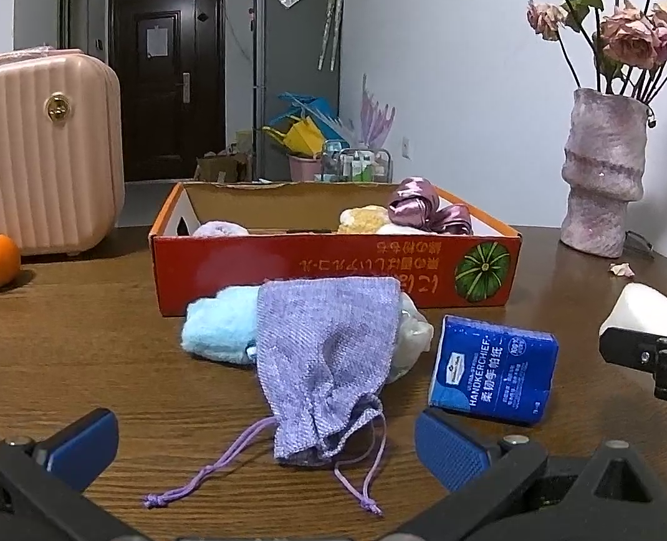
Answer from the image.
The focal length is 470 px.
lens-to-limp purple pouch @ <324, 362> distance	0.244 meters
the point at <316, 190> vs the point at <577, 480> farther	the point at <316, 190>
the point at <282, 101> camera depth	2.800 meters
the point at <38, 41> range from camera	2.307 meters
nearest pick (the point at <547, 112>, the point at <249, 100>)	the point at <547, 112>
point-to-point distance the point at <316, 190>–the limp purple pouch @ <324, 362>	0.370 meters
estimated depth of the point at <252, 340>	0.299 meters
estimated 3D distance, the point at <252, 340> to the point at <282, 101>	2.750 meters
